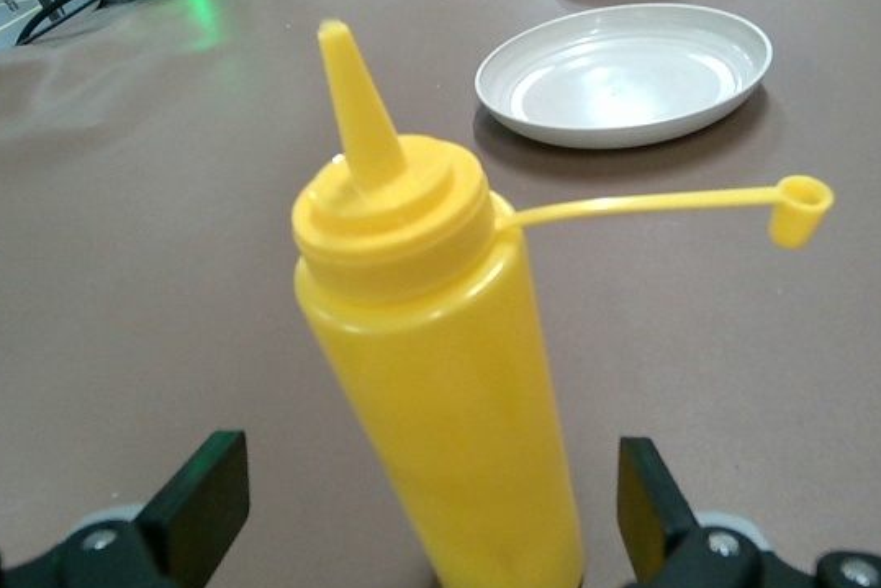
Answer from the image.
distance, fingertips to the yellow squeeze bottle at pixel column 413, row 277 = 74 mm
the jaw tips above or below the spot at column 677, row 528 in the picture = above
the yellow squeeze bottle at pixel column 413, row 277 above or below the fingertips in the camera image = above
